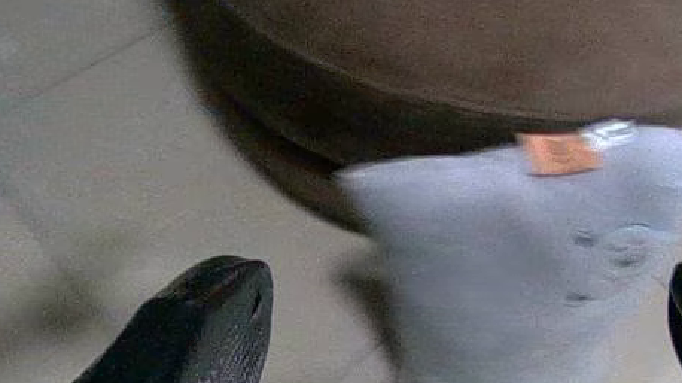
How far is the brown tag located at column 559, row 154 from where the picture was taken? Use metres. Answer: 0.448 metres.
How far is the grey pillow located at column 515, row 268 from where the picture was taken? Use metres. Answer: 0.448 metres.
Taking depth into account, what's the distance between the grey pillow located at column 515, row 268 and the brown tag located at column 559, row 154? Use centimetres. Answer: 9.1 centimetres.
